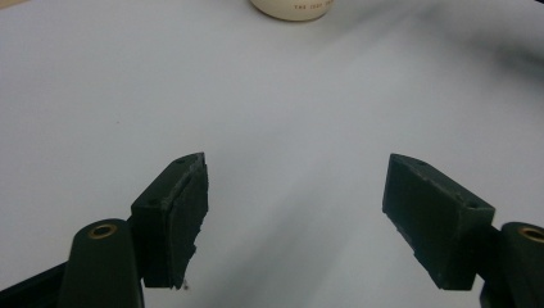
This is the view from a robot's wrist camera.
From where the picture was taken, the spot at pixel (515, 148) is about 23.6 centimetres away.
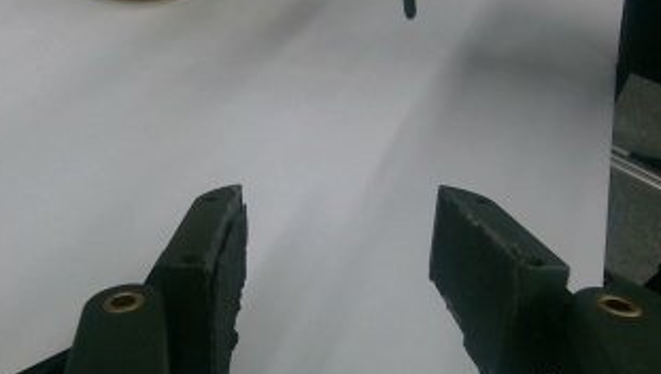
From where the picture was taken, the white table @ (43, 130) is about 20.5 centimetres away.
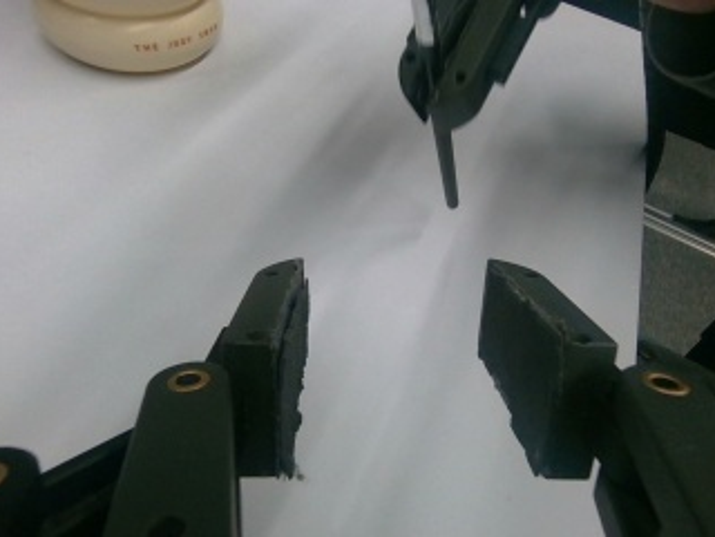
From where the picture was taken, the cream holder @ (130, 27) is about 24.6 centimetres away.
